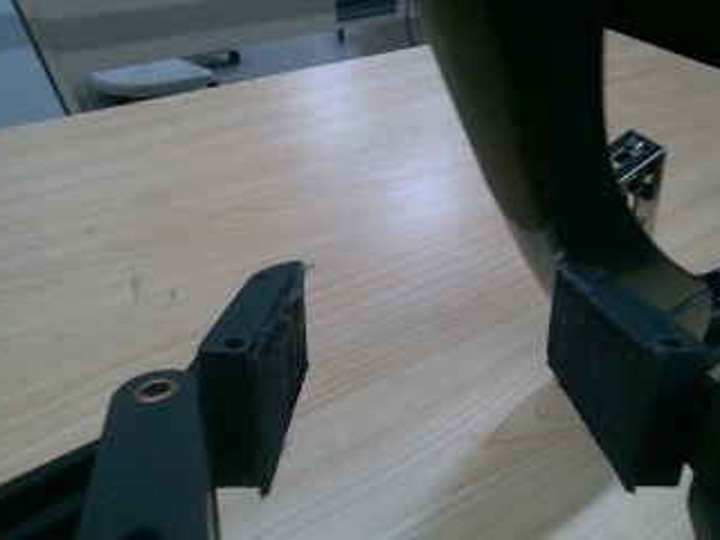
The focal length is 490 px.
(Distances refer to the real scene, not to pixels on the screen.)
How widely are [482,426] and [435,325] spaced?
65 millimetres

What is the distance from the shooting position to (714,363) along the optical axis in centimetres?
23.5

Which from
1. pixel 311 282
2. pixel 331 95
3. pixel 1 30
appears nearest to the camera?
pixel 311 282

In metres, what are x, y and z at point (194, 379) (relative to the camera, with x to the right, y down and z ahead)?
(-0.023, 0.015, 0.070)

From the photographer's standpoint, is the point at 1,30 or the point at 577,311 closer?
the point at 577,311

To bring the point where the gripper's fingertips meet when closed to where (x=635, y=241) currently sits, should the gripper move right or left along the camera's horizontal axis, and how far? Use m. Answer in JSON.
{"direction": "right", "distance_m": 0.050}

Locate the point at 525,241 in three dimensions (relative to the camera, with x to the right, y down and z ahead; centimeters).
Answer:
(4.1, -0.7, 12.0)

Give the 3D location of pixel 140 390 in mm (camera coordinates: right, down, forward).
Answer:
(-30, 17, 68)

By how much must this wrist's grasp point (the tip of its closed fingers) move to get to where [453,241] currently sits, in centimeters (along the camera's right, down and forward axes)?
(4.9, -2.5, 21.8)

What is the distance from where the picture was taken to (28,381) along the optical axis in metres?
0.257

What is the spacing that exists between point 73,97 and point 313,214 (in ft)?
4.085

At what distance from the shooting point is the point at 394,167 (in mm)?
400

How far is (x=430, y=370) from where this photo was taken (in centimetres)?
25.5

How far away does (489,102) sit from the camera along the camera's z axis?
0.096 meters

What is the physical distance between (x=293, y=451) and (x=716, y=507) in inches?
7.42

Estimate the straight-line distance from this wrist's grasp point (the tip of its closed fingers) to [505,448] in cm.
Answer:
14.3

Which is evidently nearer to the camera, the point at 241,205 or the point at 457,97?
the point at 457,97

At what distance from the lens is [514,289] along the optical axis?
0.970 feet

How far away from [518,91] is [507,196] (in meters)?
0.037

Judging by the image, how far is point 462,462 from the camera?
0.218 meters

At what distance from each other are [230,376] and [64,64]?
1.481m

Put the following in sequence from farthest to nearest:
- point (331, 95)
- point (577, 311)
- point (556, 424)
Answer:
1. point (331, 95)
2. point (556, 424)
3. point (577, 311)

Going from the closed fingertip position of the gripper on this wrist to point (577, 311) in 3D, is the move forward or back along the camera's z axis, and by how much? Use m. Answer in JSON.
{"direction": "back", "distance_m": 0.023}

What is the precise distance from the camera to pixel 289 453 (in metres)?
0.224

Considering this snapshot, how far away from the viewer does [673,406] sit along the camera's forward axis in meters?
0.068

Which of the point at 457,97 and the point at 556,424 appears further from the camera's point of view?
the point at 556,424
